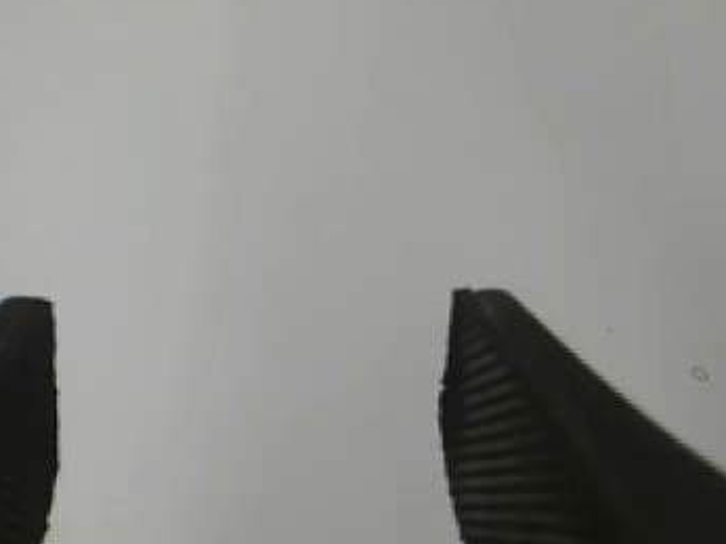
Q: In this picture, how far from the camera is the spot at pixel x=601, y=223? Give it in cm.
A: ~36.0 cm
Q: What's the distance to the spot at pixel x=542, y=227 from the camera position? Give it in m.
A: ~0.357 m
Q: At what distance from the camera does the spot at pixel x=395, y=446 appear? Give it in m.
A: ~0.317 m
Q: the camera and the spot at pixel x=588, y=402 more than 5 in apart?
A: no
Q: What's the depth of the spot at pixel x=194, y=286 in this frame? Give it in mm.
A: ~337 mm
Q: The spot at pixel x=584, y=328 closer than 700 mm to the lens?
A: yes
